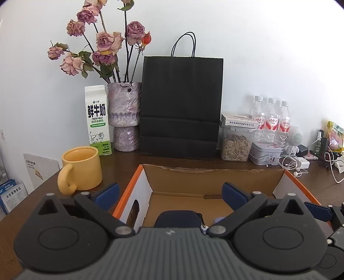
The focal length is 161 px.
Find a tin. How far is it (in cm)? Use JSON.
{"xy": [266, 153], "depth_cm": 47.1}
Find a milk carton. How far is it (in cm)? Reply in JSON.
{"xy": [98, 121], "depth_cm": 47.4}
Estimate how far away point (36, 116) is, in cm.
68.6
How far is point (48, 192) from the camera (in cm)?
29.4
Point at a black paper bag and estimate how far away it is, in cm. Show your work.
Location: (181, 105)
Edge pixels: (141, 94), (221, 99)
Size in pixels = sqrt((221 - 141)^2 + (99 - 94)^2) = 80 px
True size: about 24.9 cm
Depth = focal length * true size / size in pixels = 161 * 24.9 / 80 = 50.1 cm
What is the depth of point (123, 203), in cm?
20.6
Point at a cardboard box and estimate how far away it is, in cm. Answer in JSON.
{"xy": [215, 172], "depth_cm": 31.1}
